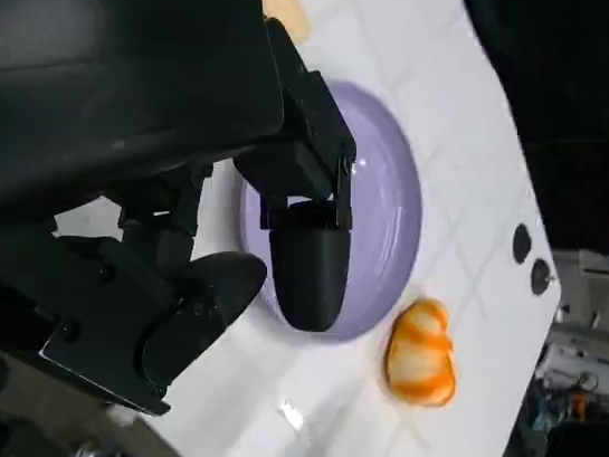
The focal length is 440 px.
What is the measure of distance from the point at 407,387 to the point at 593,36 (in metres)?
0.651

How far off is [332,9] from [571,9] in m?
0.553

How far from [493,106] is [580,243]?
520 millimetres

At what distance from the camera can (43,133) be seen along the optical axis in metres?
0.054

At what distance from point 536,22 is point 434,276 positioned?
1.767 feet

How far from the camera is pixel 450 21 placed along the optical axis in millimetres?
477

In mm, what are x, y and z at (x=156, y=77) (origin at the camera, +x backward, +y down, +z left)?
(-66, -23, 22)

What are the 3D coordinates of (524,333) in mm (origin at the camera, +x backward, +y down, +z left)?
(-636, 152, -317)

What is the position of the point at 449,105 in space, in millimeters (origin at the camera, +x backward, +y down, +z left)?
(-479, -132, -155)

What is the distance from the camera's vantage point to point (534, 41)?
76.0cm

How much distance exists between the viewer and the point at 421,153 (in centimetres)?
44.4

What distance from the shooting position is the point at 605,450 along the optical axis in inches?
57.88

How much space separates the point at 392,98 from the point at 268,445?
312mm

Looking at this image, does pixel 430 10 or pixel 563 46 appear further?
pixel 563 46

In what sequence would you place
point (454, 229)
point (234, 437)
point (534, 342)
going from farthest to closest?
point (534, 342) > point (454, 229) > point (234, 437)

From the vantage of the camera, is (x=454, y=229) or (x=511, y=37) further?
(x=511, y=37)

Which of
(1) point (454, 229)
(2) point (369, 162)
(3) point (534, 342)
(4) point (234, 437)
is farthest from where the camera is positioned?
(3) point (534, 342)

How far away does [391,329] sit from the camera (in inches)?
16.35

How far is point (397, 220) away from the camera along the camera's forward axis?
15.42 inches

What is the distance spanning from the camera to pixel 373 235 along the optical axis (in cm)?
37.7

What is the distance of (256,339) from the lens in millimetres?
306

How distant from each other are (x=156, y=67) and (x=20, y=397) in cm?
82.6

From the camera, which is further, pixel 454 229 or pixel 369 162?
pixel 454 229
